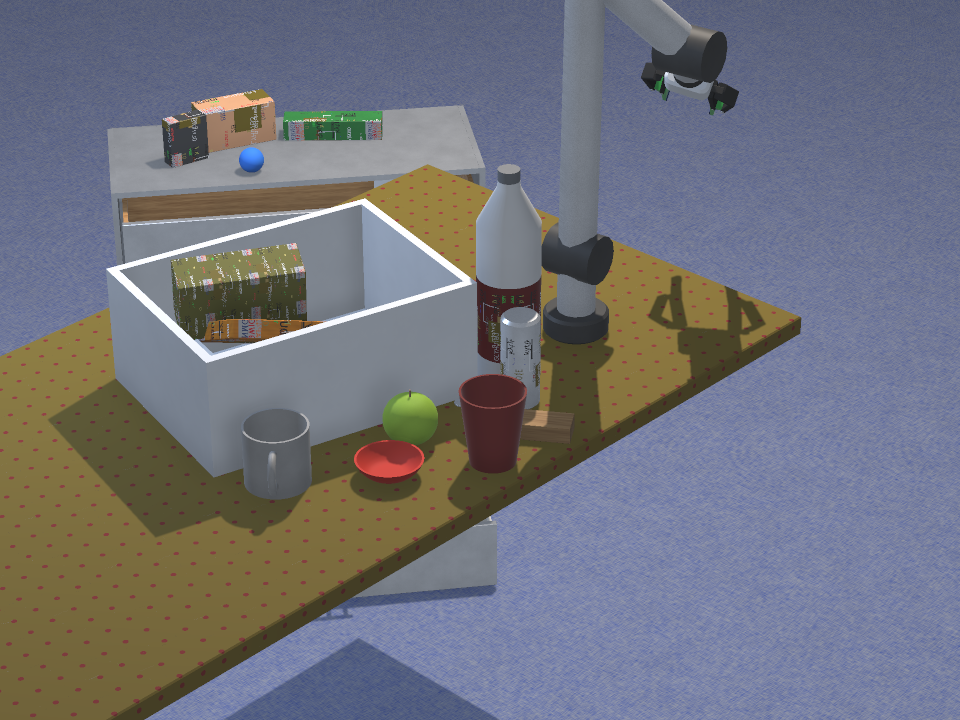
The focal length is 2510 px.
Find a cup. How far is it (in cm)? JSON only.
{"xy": [492, 420], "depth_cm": 318.5}
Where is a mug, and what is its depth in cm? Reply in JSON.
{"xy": [276, 453], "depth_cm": 315.0}
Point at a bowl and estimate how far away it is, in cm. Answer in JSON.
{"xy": [389, 461], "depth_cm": 325.5}
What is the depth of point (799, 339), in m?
5.259
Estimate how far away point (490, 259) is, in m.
3.332
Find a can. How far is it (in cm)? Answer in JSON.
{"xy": [522, 349], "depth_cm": 332.3}
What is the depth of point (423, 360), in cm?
333.8
